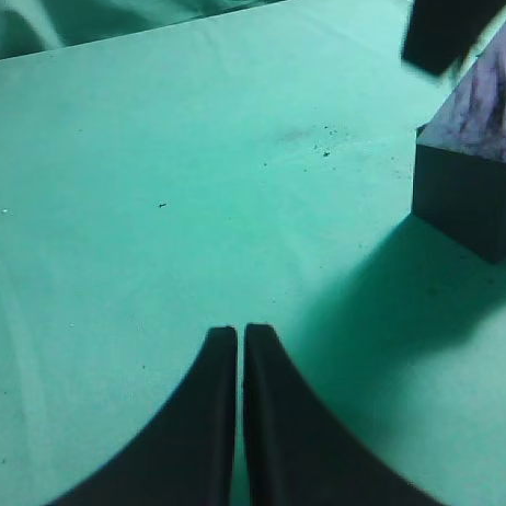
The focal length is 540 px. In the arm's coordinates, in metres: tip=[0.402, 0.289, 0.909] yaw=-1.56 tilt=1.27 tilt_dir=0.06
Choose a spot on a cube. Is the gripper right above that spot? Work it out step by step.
Cube: at (490, 199)
Spot straight below the gripper: below the image
Error right in the image ≈ 0.100 m
Error up in the image ≈ 0.114 m
Image right, in the arm's axes = (cos(yaw), sin(yaw)) = (cos(-1.56), sin(-1.56)) = (0.011, -1.000)
Image up, in the arm's axes = (-sin(yaw), cos(yaw)) = (1.000, 0.011)
Move = error right × image right + error up × image up = 0.100 × (0.011, -1.000) + 0.114 × (1.000, 0.011) = (0.115, -0.099) m
New position = tip + move = (0.402, 0.289) + (0.115, -0.099) = (0.517, 0.190) m
Distance to move = √(0.115² + (-0.099)²) = 0.152 m
Lined up (within 0.02 m)? 0.152 ≥ 0.02, so no
